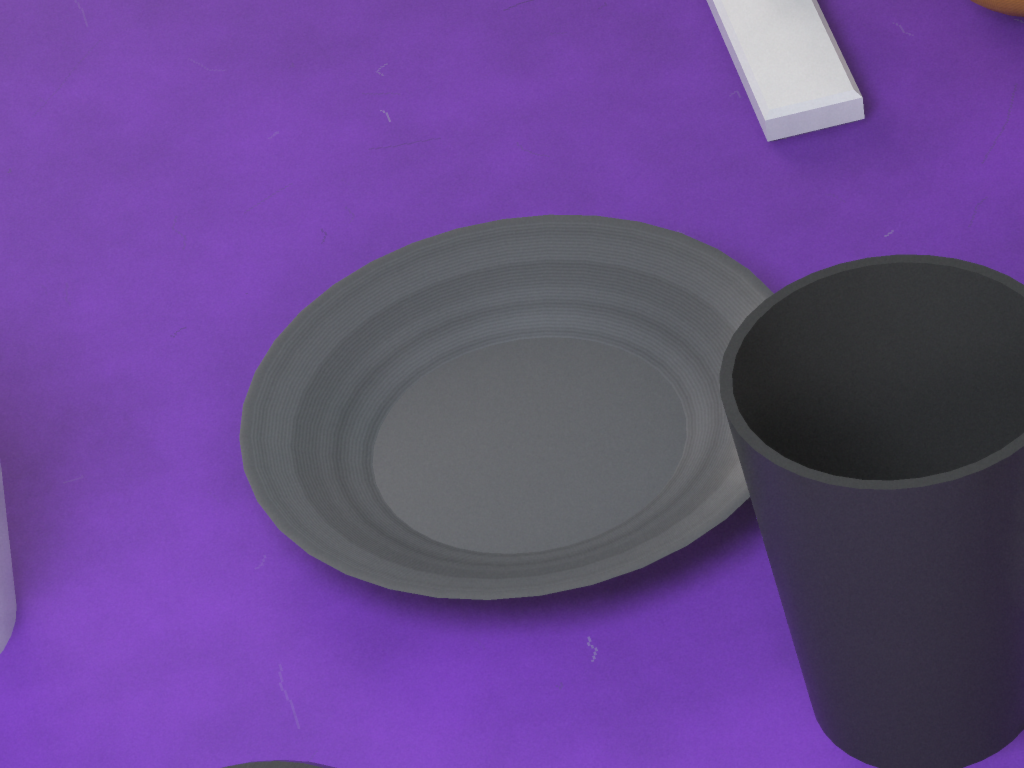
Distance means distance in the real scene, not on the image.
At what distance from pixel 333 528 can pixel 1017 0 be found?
0.279m

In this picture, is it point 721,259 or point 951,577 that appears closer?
point 951,577

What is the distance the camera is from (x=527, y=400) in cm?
102.4

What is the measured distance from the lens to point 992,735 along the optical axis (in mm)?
902

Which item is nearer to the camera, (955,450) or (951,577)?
(951,577)

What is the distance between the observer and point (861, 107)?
1.098m

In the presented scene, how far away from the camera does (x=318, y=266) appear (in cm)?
108.7

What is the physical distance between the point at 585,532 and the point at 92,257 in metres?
0.206

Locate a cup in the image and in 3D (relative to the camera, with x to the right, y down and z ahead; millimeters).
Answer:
(893,553), at (87, 39, 843)

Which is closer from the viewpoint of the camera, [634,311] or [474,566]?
[474,566]

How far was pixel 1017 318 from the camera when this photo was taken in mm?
874

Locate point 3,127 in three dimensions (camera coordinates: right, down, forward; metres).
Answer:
(-0.160, -0.081, 1.161)

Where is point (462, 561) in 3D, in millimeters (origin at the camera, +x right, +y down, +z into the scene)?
(-13, 47, 973)

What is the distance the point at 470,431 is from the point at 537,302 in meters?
0.050

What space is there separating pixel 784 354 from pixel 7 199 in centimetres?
33.4

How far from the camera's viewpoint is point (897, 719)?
0.891 metres

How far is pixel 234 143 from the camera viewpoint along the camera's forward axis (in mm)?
1138

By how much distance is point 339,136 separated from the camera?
1133 mm
